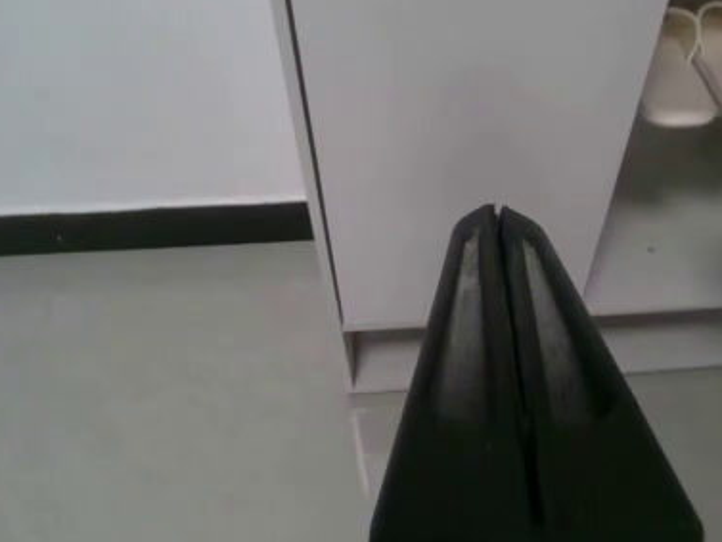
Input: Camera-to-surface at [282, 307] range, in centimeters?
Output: 83.8 cm
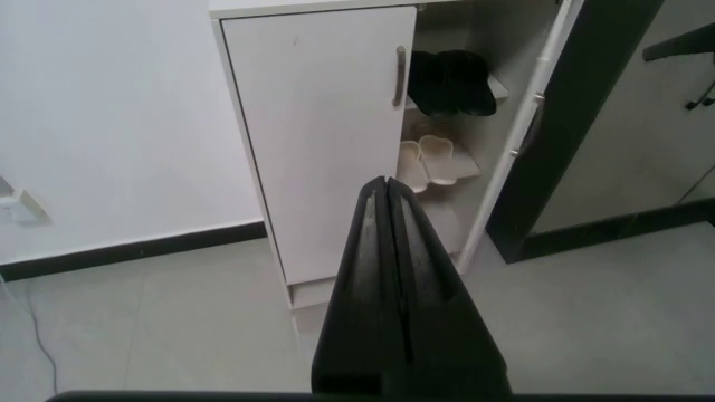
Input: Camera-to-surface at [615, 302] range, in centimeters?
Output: 103.9 cm
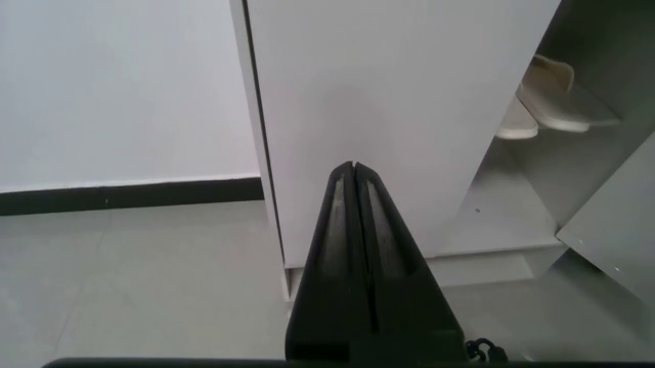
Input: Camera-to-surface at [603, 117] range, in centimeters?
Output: 45.7 cm
